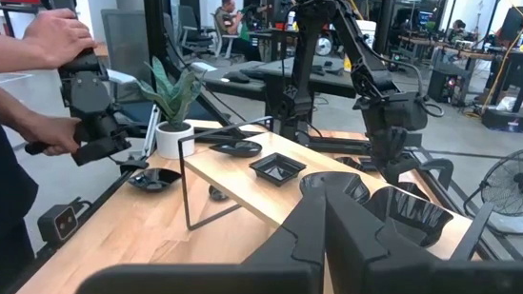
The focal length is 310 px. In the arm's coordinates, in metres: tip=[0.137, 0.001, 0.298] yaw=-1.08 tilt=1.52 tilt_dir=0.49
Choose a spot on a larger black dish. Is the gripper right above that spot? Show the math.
Larger black dish: at (419, 217)
Where the gripper would land: below the image
Error right in the image: about 0.148 m
Error up in the image: about 0.208 m
Image right, in the arm's axes = (cos(yaw), sin(yaw)) = (cos(-1.08), sin(-1.08)) = (0.471, -0.882)
Image up, in the arm's axes = (-sin(yaw), cos(yaw)) = (0.882, 0.471)
Move = error right * image right + error up * image up = 0.148 * (0.471, -0.882) + 0.208 * (0.882, 0.471) = (0.253, -0.033) m
New position = tip + move = (0.137, 0.001) + (0.253, -0.033) = (0.390, -0.032) m
Length of the move = sqrt(0.253^2 + (-0.033)^2) = 0.255 m
Lined up (within 0.02 m)? 0.255 >= 0.02, so no
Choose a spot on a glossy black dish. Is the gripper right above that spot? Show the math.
Glossy black dish: at (244, 148)
Where the gripper would land: below the image
Error right in the image: about -0.083 m
Error up in the image: about 0.377 m
Image right, in the arm's axes = (cos(yaw), sin(yaw)) = (cos(-1.08), sin(-1.08)) = (0.471, -0.882)
Image up, in the arm's axes = (-sin(yaw), cos(yaw)) = (0.882, 0.471)
Move = error right * image right + error up * image up = -0.083 * (0.471, -0.882) + 0.377 * (0.882, 0.471) = (0.293, 0.251) m
New position = tip + move = (0.137, 0.001) + (0.293, 0.251) = (0.430, 0.252) m
Length of the move = sqrt(0.293^2 + 0.251^2) = 0.386 m
Lined up (within 0.02 m)? 0.386 >= 0.02, so no
